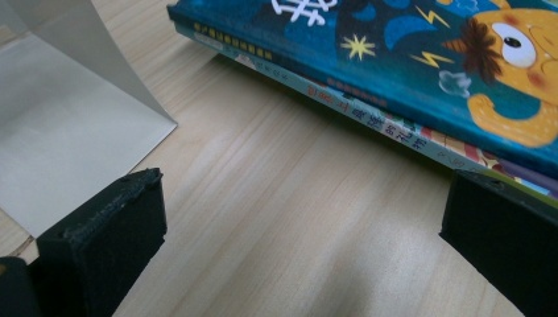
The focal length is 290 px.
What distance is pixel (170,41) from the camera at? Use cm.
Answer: 20.2 centimetres
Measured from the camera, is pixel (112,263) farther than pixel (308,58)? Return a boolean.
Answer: false
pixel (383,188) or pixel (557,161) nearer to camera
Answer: pixel (557,161)
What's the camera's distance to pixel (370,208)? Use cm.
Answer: 14.6 centimetres
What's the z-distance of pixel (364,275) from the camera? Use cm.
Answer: 13.0 centimetres
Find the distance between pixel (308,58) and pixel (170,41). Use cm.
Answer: 11.5 centimetres
